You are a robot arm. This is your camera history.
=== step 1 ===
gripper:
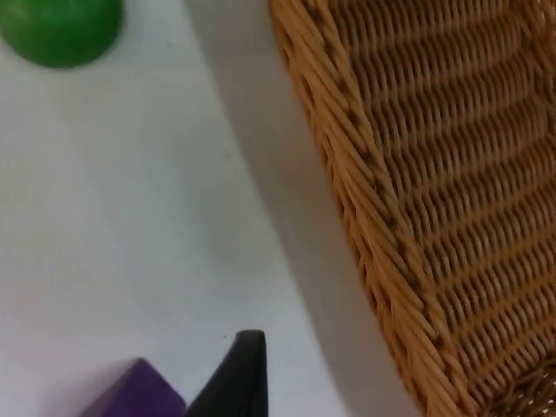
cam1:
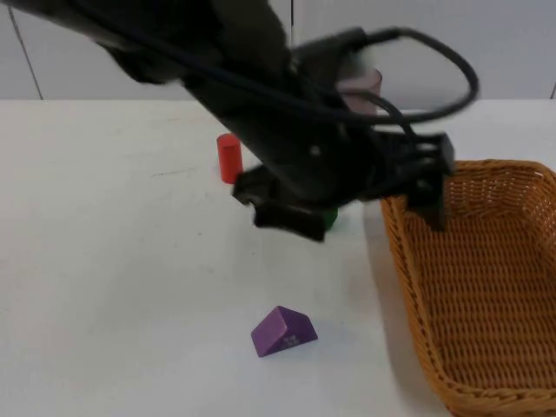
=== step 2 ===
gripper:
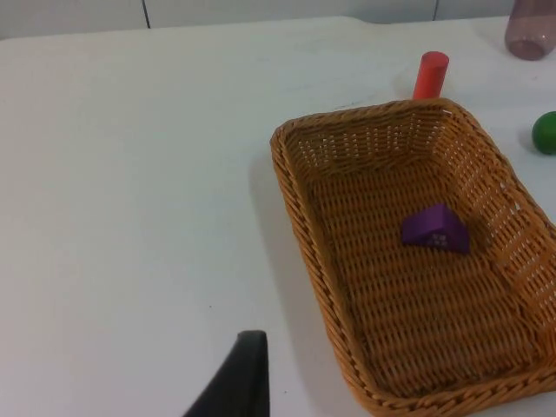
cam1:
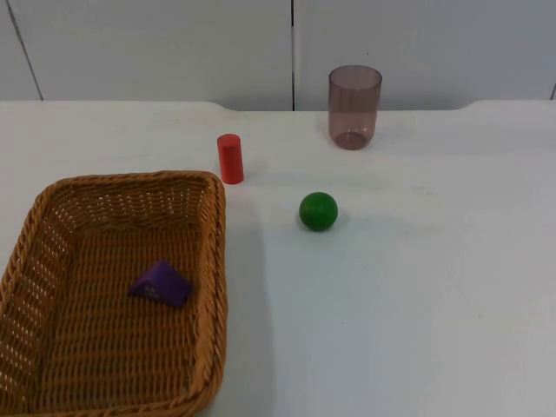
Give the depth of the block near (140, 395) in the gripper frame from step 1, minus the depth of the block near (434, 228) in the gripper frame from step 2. -0.28 m
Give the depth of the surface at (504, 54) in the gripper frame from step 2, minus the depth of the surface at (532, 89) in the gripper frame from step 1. 0.41 m
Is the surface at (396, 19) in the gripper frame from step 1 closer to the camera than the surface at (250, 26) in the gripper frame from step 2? yes
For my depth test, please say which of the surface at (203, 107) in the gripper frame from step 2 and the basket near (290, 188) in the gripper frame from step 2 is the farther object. the surface at (203, 107) in the gripper frame from step 2
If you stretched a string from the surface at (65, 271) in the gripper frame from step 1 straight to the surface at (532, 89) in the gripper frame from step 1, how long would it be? 0.25 m
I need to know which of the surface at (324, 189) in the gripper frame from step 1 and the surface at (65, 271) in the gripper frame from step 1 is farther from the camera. the surface at (324, 189) in the gripper frame from step 1
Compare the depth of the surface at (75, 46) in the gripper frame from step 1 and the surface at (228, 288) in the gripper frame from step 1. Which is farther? the surface at (228, 288) in the gripper frame from step 1
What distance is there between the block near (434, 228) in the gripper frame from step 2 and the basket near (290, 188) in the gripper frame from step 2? 0.13 m
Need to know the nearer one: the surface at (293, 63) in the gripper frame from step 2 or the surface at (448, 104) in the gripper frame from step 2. the surface at (448, 104) in the gripper frame from step 2
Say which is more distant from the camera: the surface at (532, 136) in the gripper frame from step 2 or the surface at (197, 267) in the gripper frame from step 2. the surface at (532, 136) in the gripper frame from step 2
